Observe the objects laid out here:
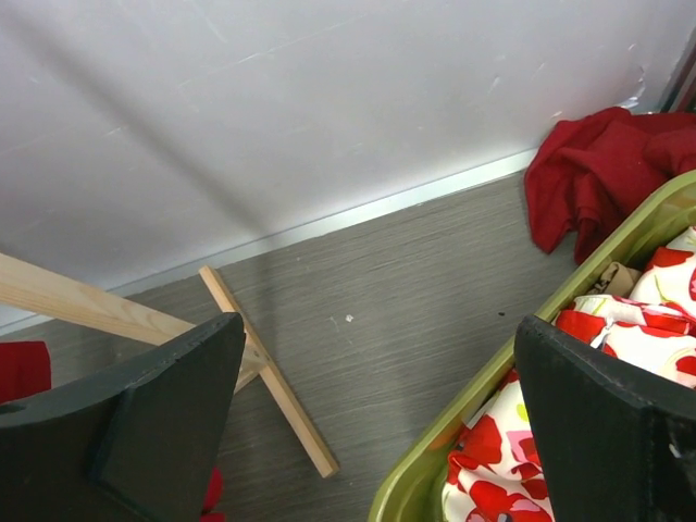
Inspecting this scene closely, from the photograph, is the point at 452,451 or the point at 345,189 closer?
the point at 452,451

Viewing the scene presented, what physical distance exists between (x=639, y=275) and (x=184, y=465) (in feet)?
1.100

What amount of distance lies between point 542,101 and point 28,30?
1.375 ft

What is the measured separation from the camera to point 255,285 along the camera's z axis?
55.5cm

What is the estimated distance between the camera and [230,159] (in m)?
0.446

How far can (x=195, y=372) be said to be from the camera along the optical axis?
0.376 ft

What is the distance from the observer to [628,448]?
3.03 inches

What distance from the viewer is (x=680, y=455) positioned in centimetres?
6.3

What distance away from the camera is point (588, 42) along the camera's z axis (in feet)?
1.303

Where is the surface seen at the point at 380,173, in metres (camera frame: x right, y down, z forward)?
(0.036, -0.095, 0.511)

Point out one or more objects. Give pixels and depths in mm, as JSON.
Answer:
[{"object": "crumpled dark red cloth", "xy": [625, 163], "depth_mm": 413}]

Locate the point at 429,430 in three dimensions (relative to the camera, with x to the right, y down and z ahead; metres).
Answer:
(0.052, 0.107, 0.293)

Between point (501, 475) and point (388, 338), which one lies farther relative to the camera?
point (388, 338)

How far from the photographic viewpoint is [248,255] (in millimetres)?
575

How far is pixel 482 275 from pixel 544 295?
6.5 centimetres

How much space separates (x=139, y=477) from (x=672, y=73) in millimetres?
561

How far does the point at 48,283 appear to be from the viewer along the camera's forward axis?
0.857ft

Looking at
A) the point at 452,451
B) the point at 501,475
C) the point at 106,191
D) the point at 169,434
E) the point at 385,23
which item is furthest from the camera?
the point at 106,191
